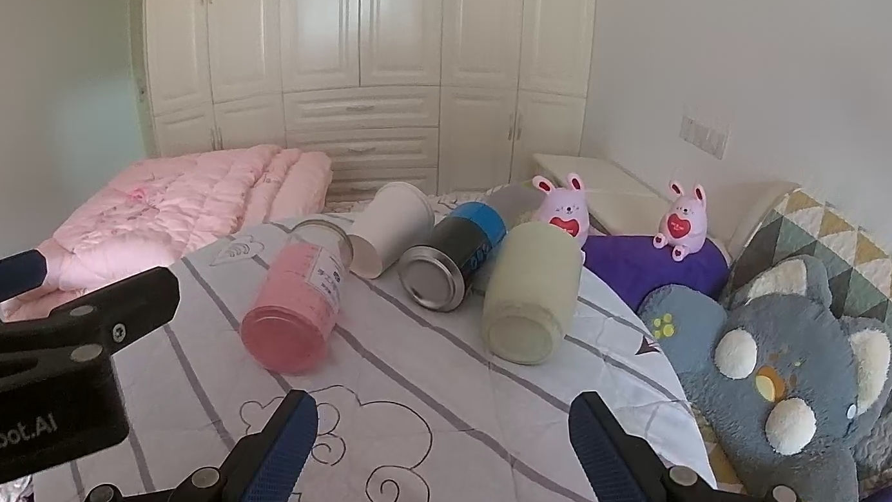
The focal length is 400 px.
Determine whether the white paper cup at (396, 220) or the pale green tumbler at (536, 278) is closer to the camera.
pale green tumbler

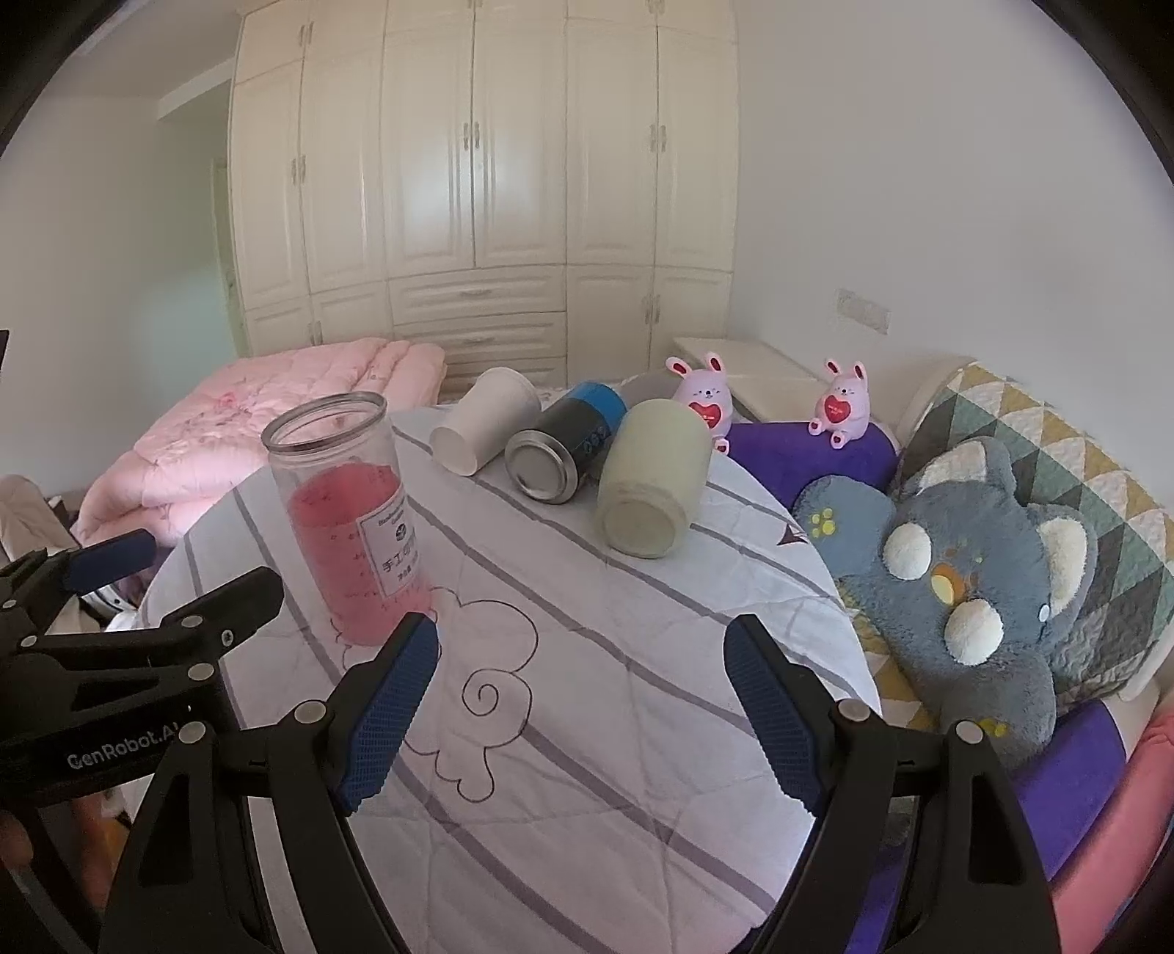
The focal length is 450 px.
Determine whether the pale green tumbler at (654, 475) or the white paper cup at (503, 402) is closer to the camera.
pale green tumbler

